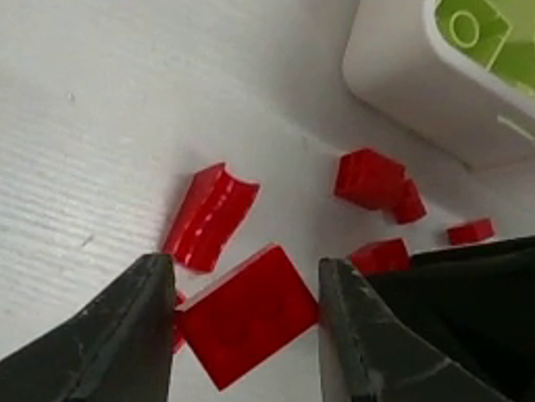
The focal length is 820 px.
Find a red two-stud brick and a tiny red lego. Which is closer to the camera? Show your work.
Red two-stud brick: pixel (371, 180), depth ≈ 29.8 cm
Tiny red lego: pixel (259, 307), depth ≈ 15.1 cm
Comparison: 15.1 < 29.8
Answer: tiny red lego
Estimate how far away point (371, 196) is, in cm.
30.1
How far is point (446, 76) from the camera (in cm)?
27.1
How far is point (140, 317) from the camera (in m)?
0.12
